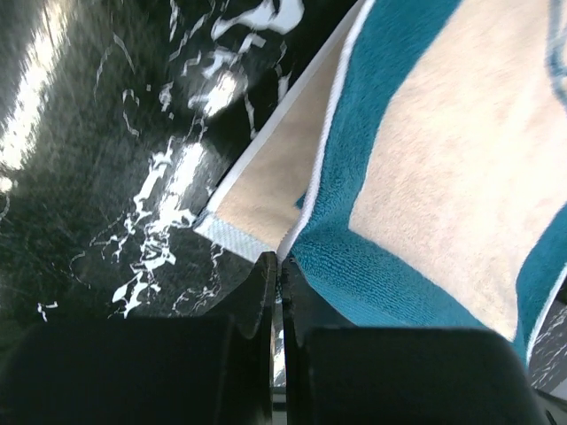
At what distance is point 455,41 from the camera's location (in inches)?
8.26

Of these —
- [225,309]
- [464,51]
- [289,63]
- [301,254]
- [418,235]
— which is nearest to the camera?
[225,309]

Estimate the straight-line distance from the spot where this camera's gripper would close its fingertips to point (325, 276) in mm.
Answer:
40

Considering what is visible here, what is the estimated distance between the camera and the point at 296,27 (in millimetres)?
184

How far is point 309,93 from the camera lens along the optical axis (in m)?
0.21

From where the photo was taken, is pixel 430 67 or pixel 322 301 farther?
pixel 430 67

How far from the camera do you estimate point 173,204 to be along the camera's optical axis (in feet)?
0.70

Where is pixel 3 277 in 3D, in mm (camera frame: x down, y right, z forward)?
(36, -165, 200)

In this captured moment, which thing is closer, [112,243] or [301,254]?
[301,254]

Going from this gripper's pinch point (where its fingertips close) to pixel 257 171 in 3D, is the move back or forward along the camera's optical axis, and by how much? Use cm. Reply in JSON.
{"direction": "forward", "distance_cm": 7.2}

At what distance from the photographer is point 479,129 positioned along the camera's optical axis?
0.24 meters

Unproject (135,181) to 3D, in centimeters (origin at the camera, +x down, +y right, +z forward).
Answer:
(-1.9, -8.6, 19.8)

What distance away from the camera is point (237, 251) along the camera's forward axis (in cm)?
24.8

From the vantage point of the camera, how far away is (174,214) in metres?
0.22

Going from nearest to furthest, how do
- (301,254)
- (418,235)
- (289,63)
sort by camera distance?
(301,254) < (289,63) < (418,235)

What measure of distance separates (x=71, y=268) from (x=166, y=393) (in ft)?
0.72

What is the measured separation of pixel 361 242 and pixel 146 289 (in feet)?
0.49

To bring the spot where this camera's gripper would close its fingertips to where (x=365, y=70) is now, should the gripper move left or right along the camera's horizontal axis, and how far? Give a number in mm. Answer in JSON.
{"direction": "right", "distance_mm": 46}

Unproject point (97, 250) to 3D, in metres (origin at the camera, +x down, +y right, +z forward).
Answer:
(0.021, -0.116, 0.211)

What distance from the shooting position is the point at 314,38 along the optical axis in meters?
0.19

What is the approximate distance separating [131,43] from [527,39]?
24.5 cm

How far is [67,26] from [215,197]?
0.371 ft

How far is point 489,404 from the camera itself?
29 mm

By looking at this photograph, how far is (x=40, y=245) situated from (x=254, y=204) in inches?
5.07

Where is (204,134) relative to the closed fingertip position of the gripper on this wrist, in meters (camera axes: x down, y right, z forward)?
(-0.066, -0.044, 0.048)

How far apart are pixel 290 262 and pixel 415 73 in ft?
0.51

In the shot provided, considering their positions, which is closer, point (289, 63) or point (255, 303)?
point (255, 303)
